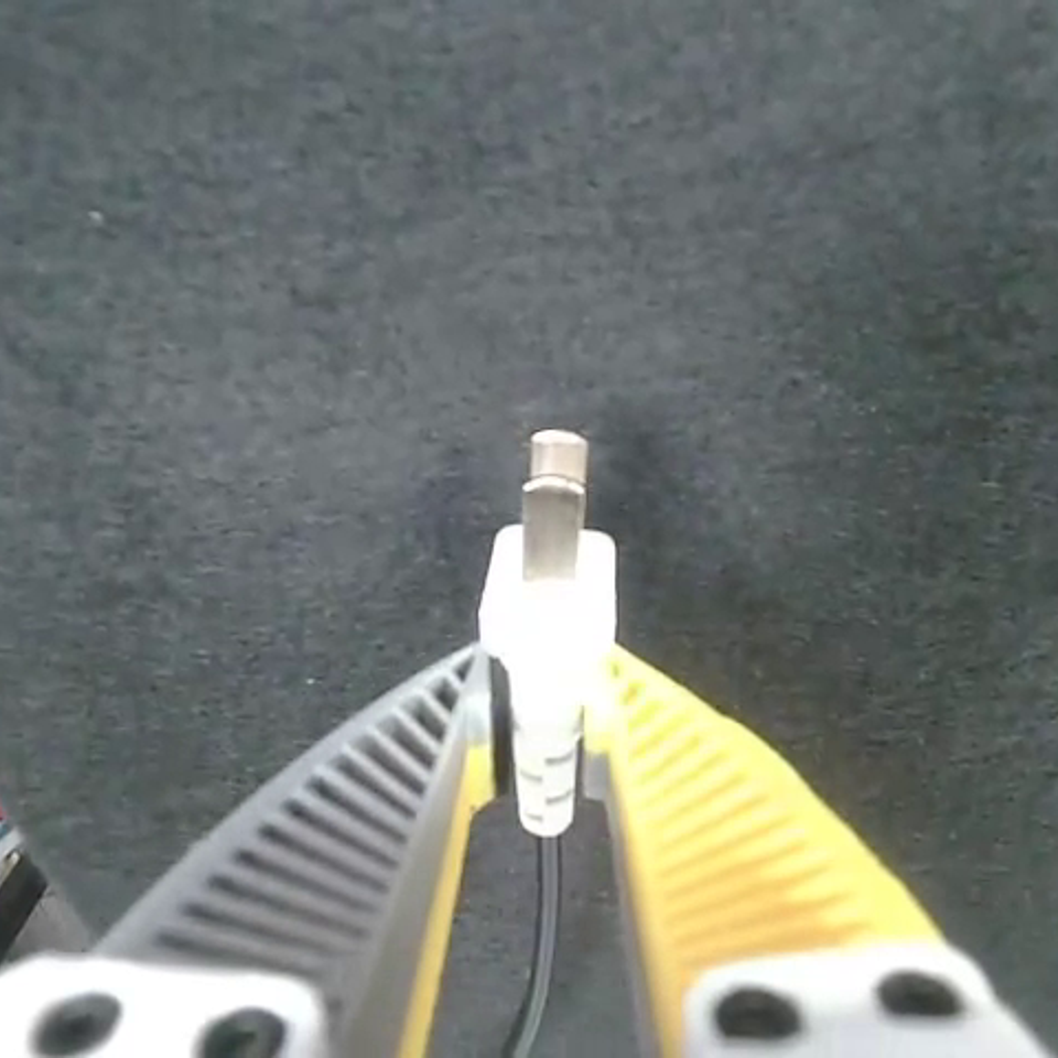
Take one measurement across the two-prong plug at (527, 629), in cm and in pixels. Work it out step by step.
True size ≈ 1.6 cm
Edge pixels: (479, 620), (609, 646)
Size in the image = sqrt((609 - 479)^2 + (646 - 620)^2) = 133 px
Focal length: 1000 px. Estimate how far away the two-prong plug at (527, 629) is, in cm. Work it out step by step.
Distance from the camera = focal length * true size / size in the image = 1000 * 1.6 / 133 = 12.0 cm
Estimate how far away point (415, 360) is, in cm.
13.6
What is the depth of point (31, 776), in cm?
17.2
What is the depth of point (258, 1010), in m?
0.070
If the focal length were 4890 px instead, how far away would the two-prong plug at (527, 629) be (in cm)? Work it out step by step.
Distance from the camera = focal length * true size / size in the image = 4890 * 1.6 / 133 = 58.8 cm
